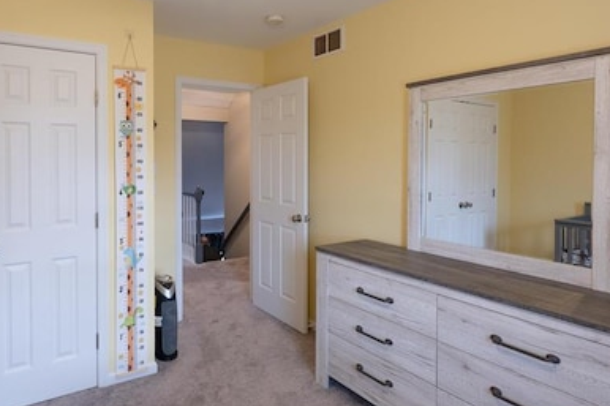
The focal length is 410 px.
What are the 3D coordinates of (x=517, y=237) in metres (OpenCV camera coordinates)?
(1.02, 0.16, 2.23)

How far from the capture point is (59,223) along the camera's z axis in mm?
2220

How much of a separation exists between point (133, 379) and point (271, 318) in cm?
136

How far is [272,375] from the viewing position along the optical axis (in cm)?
271

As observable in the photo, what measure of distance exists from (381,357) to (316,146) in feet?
5.57

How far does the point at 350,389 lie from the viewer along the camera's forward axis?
2536mm

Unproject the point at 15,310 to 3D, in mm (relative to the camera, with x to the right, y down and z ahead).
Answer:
(-1620, 599, 2114)

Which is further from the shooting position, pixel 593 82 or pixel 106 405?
pixel 106 405

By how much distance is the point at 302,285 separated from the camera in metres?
3.33

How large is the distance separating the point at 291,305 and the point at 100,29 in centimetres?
247

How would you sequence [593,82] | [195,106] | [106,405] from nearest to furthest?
[593,82] → [106,405] → [195,106]

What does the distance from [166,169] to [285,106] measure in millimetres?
1150

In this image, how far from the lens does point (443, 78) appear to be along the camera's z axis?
2417 mm

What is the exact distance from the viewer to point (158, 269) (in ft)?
11.0

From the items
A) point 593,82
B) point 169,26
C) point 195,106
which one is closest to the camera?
point 593,82

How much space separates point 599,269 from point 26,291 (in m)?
2.79

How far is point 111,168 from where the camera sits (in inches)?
93.0

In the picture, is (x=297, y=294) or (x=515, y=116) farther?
(x=297, y=294)

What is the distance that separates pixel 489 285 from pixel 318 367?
118cm

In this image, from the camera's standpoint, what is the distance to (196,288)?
4.35m

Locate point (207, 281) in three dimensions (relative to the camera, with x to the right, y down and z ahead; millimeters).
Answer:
(-1129, 883, 4595)

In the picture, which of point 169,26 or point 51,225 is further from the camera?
point 169,26

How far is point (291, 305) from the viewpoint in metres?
3.45
